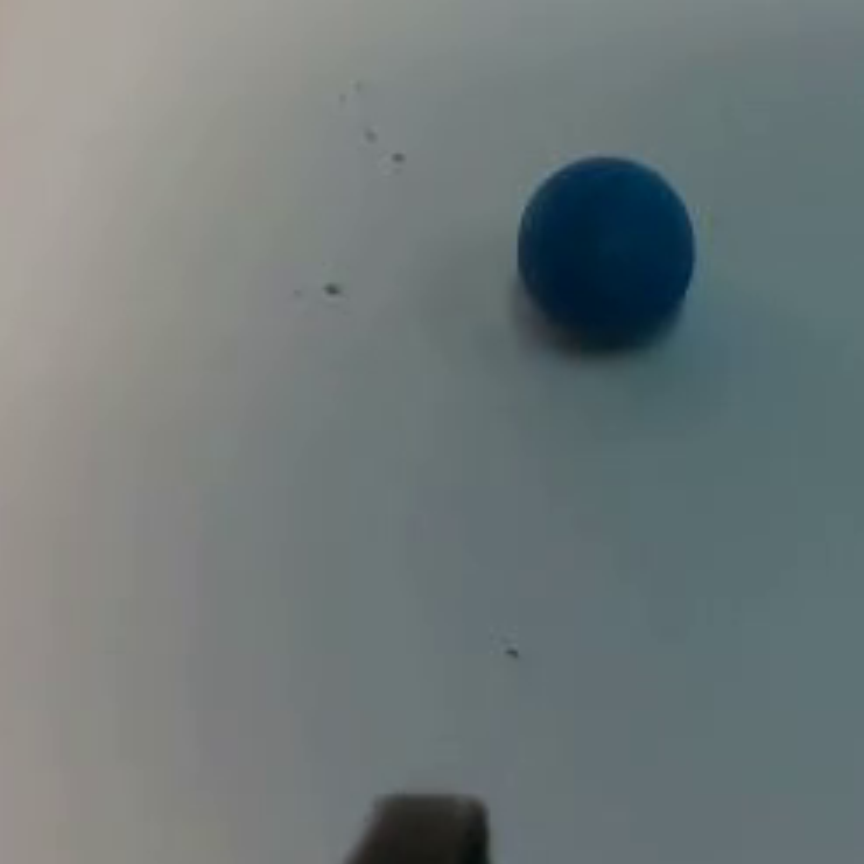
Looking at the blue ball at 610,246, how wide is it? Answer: 3.9 cm
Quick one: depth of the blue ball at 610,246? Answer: 46.3 cm
